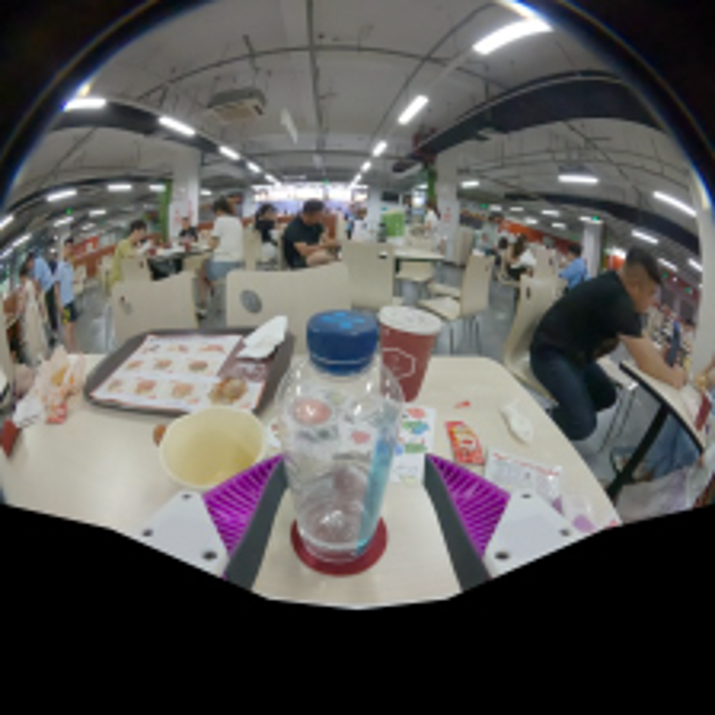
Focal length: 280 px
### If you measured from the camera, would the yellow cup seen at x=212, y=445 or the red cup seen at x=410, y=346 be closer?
the yellow cup

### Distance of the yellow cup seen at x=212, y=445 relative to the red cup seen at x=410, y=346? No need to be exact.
~26 centimeters

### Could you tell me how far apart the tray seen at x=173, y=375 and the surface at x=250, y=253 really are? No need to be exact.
~272 centimeters

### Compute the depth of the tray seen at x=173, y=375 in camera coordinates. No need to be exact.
~41 centimeters

